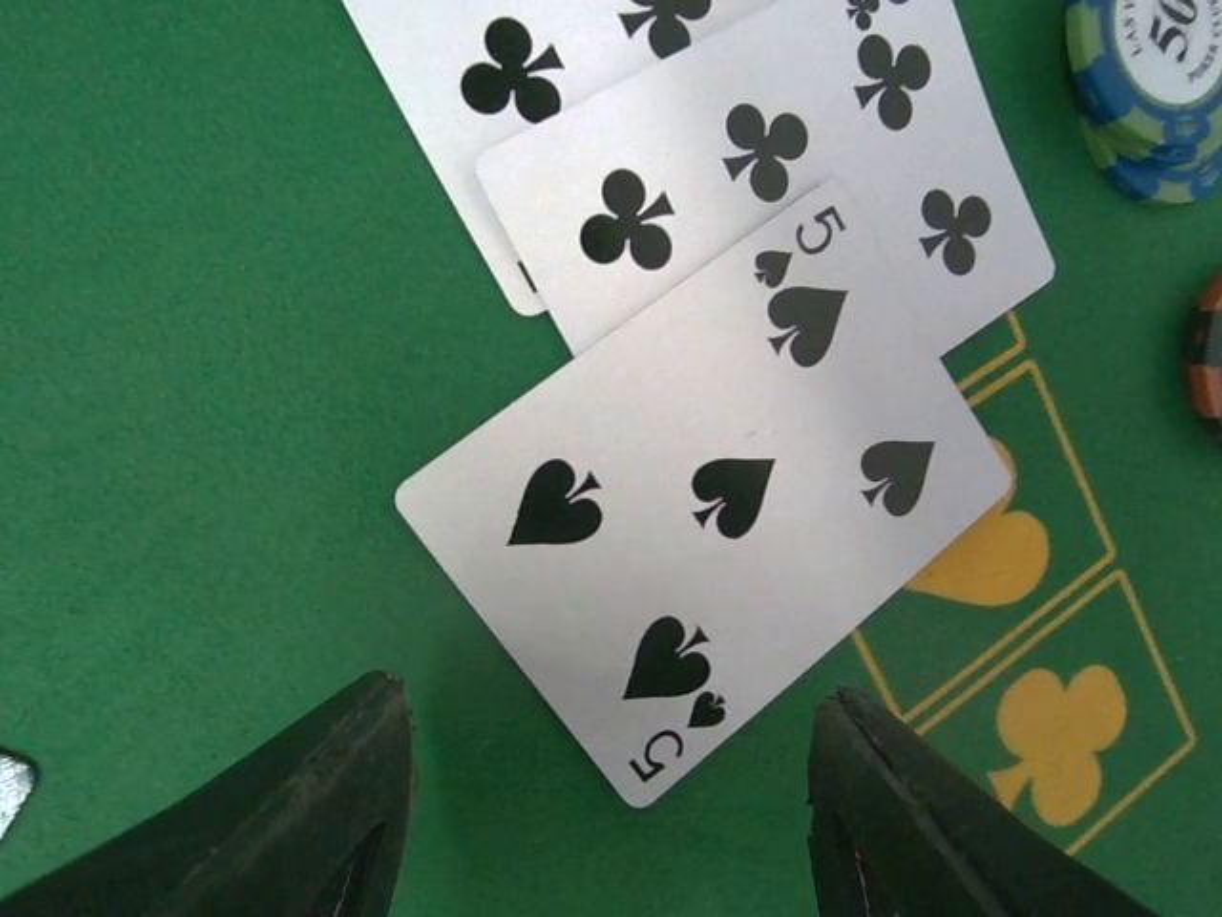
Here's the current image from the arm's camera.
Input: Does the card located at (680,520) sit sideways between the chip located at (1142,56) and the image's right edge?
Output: no
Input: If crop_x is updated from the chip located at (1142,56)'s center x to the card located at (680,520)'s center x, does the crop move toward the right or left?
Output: left
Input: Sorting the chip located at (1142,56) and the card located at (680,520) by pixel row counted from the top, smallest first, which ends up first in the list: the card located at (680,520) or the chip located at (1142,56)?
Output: the chip
